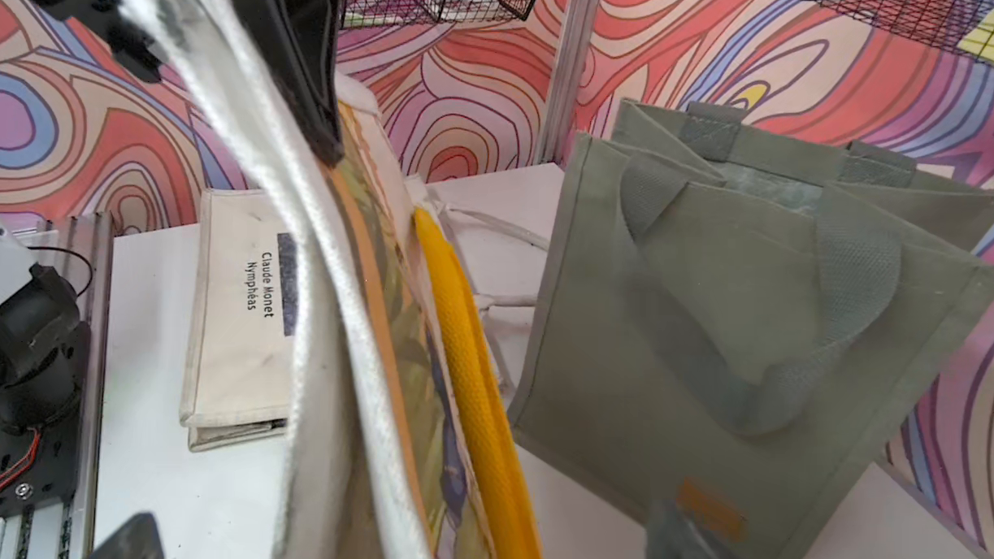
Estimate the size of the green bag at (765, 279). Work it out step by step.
Actual size: about 28.2 cm
Edges: (688, 493), (815, 144)
Size in the image = sqrt((815 - 688)^2 + (493 - 144)^2) = 371 px
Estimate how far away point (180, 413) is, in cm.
49.8
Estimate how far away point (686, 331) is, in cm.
41.0
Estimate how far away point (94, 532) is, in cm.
45.1
